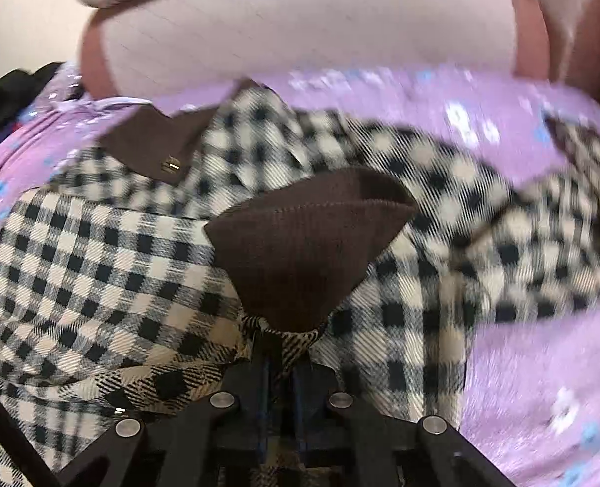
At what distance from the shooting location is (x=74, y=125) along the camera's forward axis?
1.274 feet

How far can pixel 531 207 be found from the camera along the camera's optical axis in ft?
0.458

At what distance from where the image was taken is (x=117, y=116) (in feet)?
1.249

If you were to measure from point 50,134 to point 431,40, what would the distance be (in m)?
0.618

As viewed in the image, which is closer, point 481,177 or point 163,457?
point 163,457

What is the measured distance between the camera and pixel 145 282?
159mm

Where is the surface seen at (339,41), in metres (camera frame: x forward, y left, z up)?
(0.347, -0.060, 0.276)

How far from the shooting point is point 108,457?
4.3 centimetres

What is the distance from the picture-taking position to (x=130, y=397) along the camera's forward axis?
0.402ft

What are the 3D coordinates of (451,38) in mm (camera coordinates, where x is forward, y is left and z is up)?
(320, -222, 293)

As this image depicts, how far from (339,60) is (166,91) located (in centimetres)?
26.4

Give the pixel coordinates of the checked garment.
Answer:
(92, 266)

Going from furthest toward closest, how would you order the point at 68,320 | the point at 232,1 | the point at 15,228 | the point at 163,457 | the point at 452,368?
the point at 232,1
the point at 15,228
the point at 68,320
the point at 452,368
the point at 163,457

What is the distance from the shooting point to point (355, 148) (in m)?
0.206

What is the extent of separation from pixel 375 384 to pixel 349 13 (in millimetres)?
420

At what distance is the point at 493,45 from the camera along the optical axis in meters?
0.313

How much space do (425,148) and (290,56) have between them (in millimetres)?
291

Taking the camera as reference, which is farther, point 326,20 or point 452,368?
point 326,20
